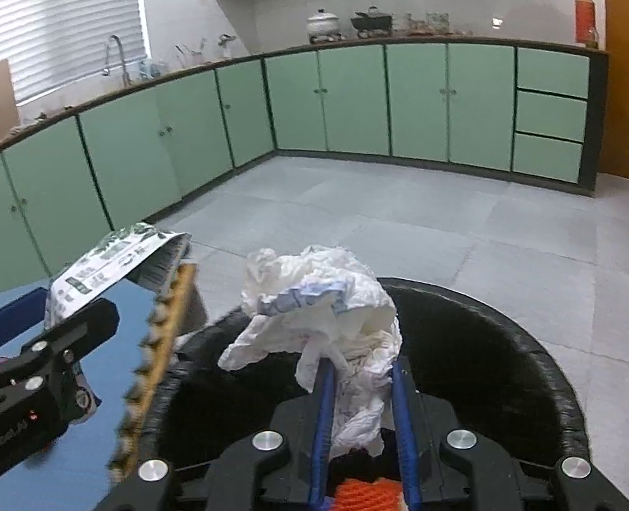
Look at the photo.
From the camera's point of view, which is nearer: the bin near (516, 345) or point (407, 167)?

bin near (516, 345)

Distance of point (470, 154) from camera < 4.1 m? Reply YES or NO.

YES

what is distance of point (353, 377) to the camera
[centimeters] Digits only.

11.7

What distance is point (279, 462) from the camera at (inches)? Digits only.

2.9

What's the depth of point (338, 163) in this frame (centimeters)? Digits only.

237.8

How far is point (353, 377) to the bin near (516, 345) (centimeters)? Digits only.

21.4

